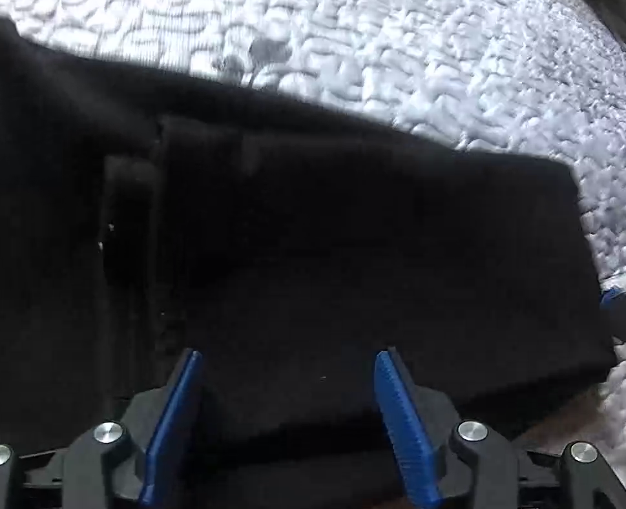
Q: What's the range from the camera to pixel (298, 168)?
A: 0.146 meters
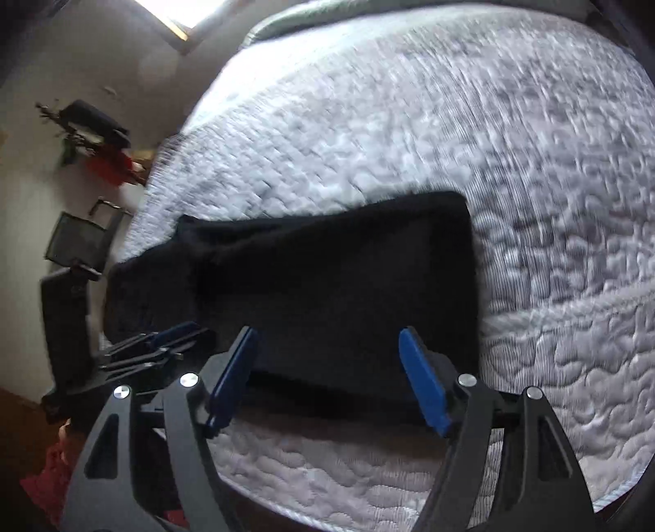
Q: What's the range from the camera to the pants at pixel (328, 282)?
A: 0.179 meters
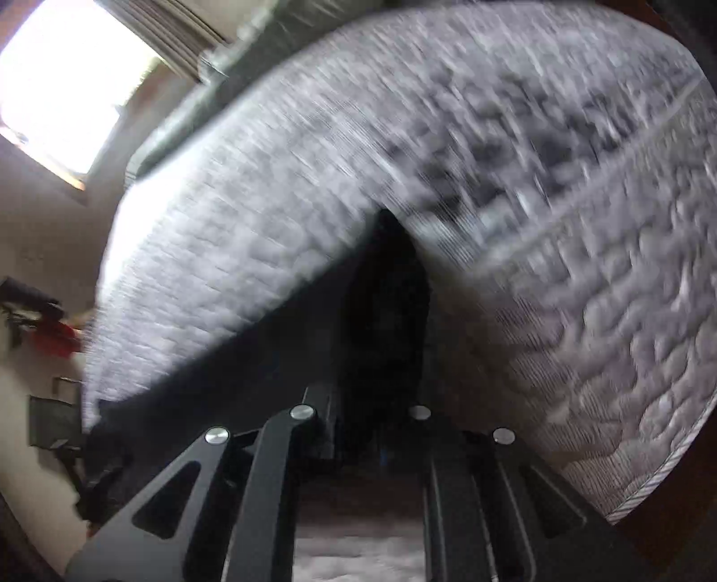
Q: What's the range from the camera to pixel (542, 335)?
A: 0.108 meters
